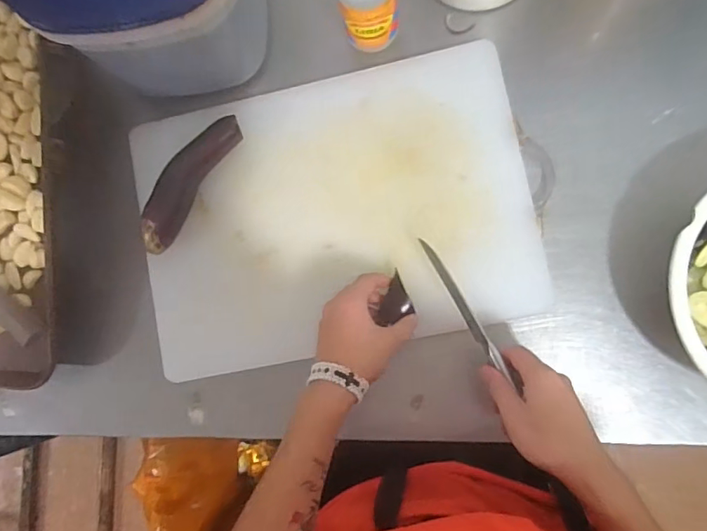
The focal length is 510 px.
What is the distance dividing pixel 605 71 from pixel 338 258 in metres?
0.382

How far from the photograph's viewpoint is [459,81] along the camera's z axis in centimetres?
56.2

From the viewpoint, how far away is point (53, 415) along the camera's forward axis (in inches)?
23.48

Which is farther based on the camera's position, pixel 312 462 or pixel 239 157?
pixel 239 157

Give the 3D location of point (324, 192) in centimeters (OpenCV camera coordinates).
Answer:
(-3.3, -8.2, 56.4)

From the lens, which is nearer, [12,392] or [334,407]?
[334,407]

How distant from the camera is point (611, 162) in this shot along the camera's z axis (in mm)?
574

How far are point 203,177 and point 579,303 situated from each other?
438mm

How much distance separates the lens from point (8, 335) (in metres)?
0.568

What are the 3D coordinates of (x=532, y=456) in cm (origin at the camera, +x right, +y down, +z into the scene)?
(14.8, 15.9, 41.9)

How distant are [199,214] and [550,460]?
17.07 inches

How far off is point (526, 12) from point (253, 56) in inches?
12.99

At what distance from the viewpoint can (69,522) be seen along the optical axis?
4.642ft

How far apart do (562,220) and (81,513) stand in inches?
60.18

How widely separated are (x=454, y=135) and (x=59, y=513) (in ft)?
5.006

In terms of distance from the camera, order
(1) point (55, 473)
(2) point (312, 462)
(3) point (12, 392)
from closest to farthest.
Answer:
1. (2) point (312, 462)
2. (3) point (12, 392)
3. (1) point (55, 473)

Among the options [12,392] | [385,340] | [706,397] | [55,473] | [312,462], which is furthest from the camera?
[55,473]

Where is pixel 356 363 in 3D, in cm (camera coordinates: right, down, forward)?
(0.2, 8.7, 45.0)

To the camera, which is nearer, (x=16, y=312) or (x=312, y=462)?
(x=312, y=462)

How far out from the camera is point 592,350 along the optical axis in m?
0.542

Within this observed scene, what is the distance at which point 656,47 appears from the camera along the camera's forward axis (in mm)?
580

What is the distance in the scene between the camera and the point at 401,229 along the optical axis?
565 millimetres

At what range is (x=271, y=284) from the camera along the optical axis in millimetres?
570
